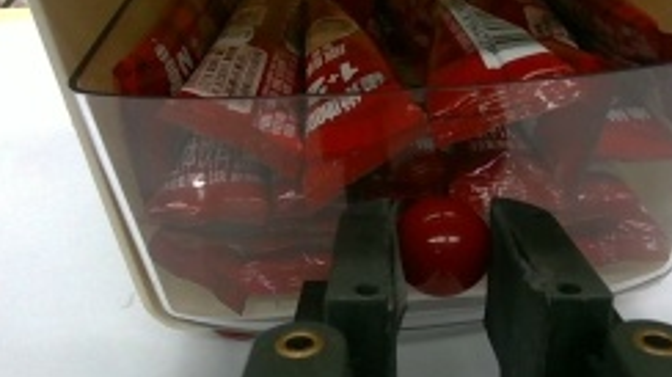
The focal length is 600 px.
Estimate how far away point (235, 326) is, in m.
0.14
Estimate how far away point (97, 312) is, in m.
0.17
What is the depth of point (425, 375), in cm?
15.0
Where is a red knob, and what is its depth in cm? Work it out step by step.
Position in the image: (444, 246)
Edges: (443, 196), (443, 295)
Apparent size = 295 − 196 = 99 px
Physical size ≈ 1.5 cm
Distance = focal length × physical size / apparent size = 600 × 1.5 / 99 = 9.1 cm
